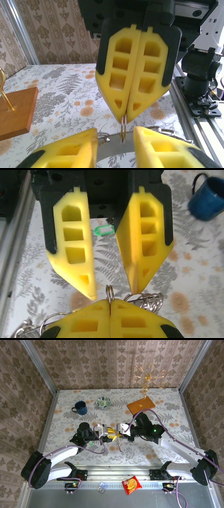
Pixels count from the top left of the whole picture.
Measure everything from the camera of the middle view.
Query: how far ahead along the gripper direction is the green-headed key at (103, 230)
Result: 27.7 centimeters
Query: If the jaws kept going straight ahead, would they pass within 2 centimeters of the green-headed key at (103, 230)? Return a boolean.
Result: false
